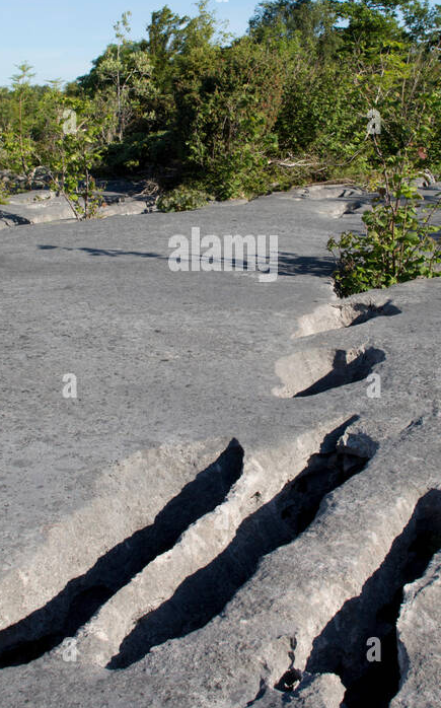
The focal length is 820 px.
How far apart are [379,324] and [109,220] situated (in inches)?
242

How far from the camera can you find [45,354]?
4978 millimetres

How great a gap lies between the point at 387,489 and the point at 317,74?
43.7 feet

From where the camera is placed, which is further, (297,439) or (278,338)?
(278,338)

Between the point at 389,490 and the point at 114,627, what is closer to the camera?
the point at 114,627

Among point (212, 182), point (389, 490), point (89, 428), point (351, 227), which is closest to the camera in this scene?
point (389, 490)

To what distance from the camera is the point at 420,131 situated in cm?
630

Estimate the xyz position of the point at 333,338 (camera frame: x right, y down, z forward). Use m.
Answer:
(0.70, -0.10, 5.10)

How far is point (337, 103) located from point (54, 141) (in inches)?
190

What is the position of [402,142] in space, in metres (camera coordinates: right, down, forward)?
(1.48, -1.72, 6.56)

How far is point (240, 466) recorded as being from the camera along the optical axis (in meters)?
3.49

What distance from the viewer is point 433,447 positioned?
11.4 ft

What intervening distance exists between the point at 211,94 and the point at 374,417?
10482 mm

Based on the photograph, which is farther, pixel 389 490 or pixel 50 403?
pixel 50 403

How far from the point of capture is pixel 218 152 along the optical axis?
13.1m

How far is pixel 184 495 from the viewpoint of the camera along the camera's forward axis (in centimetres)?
341

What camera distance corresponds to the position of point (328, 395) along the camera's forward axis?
13.6 feet

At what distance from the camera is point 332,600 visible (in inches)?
102

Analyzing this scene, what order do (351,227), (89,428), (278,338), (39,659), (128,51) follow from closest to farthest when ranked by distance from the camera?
(39,659)
(89,428)
(278,338)
(351,227)
(128,51)

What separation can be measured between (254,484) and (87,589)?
802 mm

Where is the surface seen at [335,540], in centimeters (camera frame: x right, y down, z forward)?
(38, 62, 280)

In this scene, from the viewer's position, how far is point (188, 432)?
146 inches

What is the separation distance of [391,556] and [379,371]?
5.41 ft
